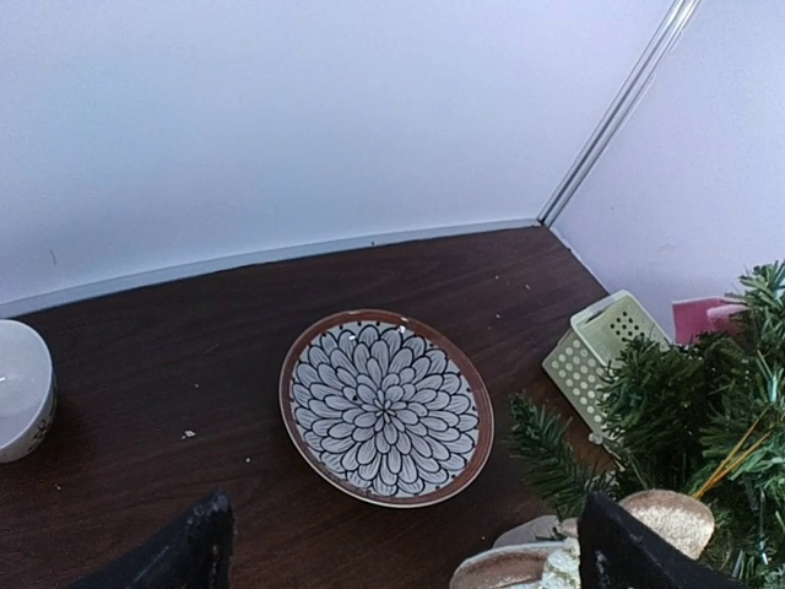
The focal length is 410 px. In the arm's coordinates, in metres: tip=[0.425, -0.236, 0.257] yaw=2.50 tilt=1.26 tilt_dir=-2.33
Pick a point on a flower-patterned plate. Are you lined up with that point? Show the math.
Flower-patterned plate: at (386, 405)
Where the gripper would land, going straight down: below the image
Error right in the image ≈ 0.062 m
Error up in the image ≈ 0.186 m
Image right, in the arm's axes = (cos(yaw), sin(yaw)) = (cos(2.50), sin(2.50)) = (-0.801, 0.598)
Image up, in the arm's axes = (-sin(yaw), cos(yaw)) = (-0.598, -0.801)
Move = error right × image right + error up × image up = 0.062 × (-0.801, 0.598) + 0.186 × (-0.598, -0.801) = (-0.161, -0.112) m
Target = tip + move = (0.425, -0.236) + (-0.161, -0.112) = (0.264, -0.348) m
Length of the move = √((-0.161)² + (-0.112)²) = 0.196 m
Lined up (within 0.02 m)? 0.196 ≥ 0.02, so no
